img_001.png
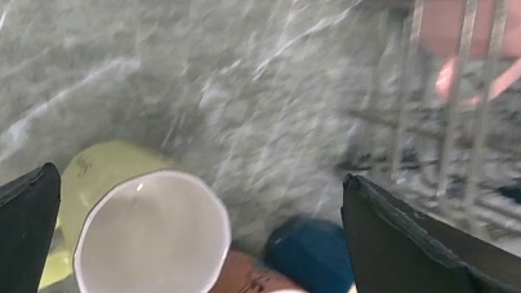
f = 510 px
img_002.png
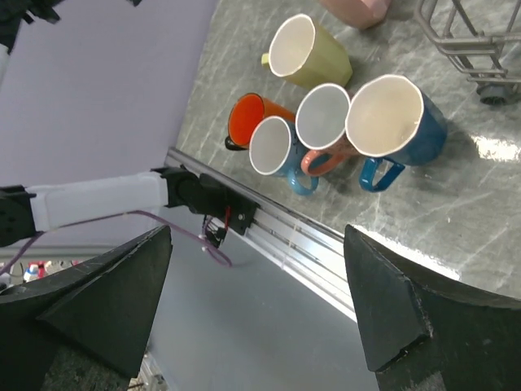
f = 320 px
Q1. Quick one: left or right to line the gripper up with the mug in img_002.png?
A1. right

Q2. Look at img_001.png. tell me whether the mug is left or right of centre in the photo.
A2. left

